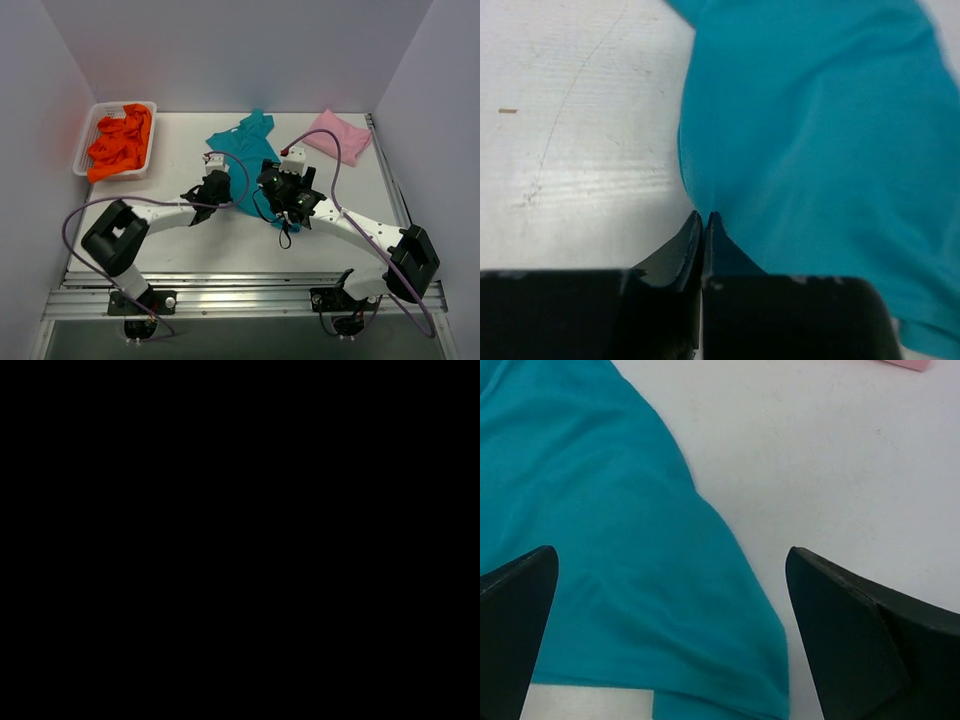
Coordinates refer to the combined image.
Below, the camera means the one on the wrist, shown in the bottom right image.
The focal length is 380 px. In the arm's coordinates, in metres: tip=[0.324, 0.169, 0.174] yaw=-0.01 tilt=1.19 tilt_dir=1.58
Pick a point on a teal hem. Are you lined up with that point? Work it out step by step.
Teal hem: at (722, 711)
Spot straight below the gripper: (676, 591)
Error right in the image ≈ 0.034 m
Error up in the image ≈ -0.089 m
Image right, in the arm's axes = (cos(yaw), sin(yaw)) = (cos(-0.01), sin(-0.01)) = (1.000, -0.010)
Image up, in the arm's axes = (-sin(yaw), cos(yaw)) = (0.010, 1.000)
Move = error right * image right + error up * image up = 0.034 * (1.000, -0.010) + (-0.089) * (0.010, 1.000) = (0.033, -0.089) m
New position = tip + move = (0.324, 0.169) + (0.033, -0.089) = (0.357, 0.080) m
Distance to move = sqrt(0.033^2 + (-0.089)^2) = 0.095 m
Lined up (within 0.02 m)? 0.095 >= 0.02, so no
